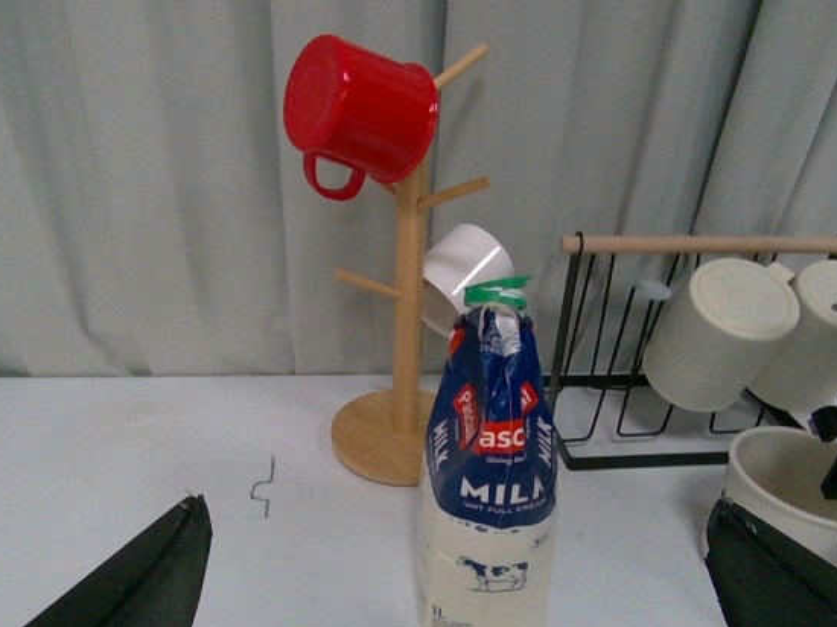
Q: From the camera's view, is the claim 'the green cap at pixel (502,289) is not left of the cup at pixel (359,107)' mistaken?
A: No.
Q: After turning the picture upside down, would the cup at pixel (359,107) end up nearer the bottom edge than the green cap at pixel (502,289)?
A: Yes.
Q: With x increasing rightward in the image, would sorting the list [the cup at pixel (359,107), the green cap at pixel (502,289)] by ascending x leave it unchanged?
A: Yes.
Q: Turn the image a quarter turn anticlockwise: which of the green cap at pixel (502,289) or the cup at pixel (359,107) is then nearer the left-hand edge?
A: The cup.
